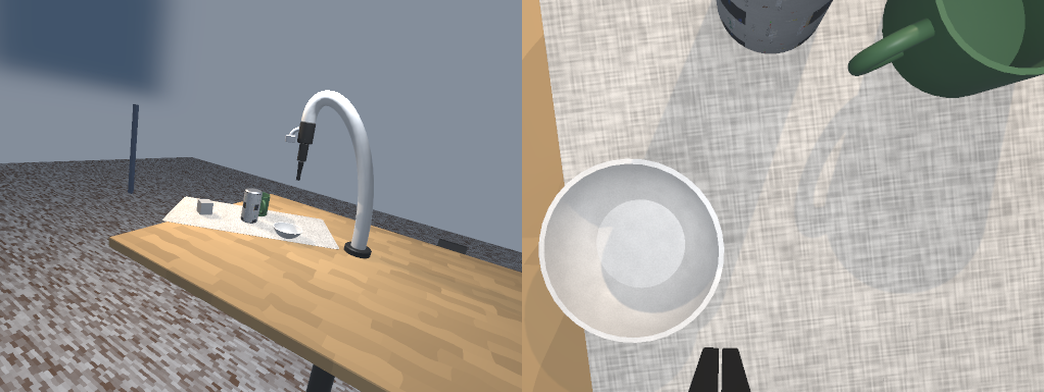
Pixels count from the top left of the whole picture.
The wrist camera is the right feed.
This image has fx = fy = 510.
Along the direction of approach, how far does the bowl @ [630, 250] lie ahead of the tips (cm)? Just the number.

19.3

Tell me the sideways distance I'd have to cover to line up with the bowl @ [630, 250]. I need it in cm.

left: 5.7

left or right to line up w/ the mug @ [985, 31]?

right

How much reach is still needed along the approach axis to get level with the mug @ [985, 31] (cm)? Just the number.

18.3

